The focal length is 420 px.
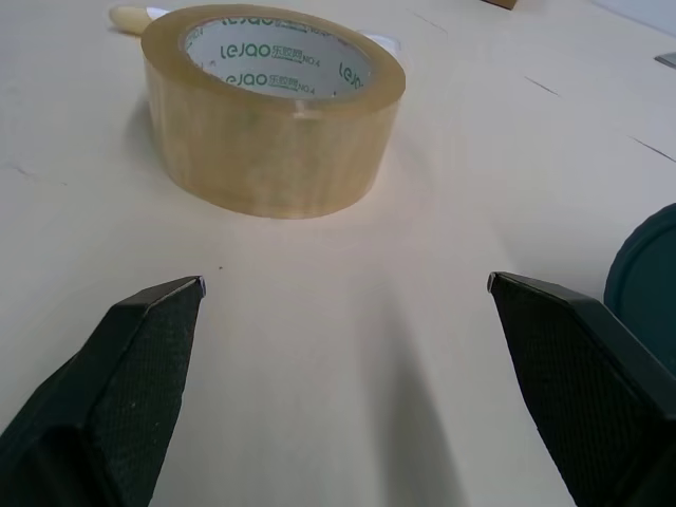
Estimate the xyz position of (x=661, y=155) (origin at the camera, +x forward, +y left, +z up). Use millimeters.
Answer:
(285, -228, 68)

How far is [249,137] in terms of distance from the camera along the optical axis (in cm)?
14.4

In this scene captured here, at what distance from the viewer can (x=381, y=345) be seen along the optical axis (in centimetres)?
14.0

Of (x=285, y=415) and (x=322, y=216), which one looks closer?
(x=285, y=415)

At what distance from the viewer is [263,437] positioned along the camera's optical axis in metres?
0.112

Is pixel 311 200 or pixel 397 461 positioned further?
pixel 311 200

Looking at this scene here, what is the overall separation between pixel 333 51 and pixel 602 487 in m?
0.191

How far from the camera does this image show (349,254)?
16.9cm

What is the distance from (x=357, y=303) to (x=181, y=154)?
0.290ft

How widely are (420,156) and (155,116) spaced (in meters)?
0.135

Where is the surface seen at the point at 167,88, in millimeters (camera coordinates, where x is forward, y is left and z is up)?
(144, 58, 58)

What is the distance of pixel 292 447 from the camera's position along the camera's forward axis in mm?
112

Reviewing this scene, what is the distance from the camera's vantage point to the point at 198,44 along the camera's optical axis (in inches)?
6.84

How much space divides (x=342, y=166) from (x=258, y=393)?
0.089 m

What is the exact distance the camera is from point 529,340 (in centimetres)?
8.3

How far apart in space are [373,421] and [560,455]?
5.8 cm

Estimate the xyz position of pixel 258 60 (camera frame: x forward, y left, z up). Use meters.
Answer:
(0.196, 0.035, 0.091)

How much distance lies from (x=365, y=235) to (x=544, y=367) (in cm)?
10.8

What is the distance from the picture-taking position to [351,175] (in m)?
0.170

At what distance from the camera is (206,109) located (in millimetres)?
141

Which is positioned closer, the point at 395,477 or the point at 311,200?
the point at 395,477
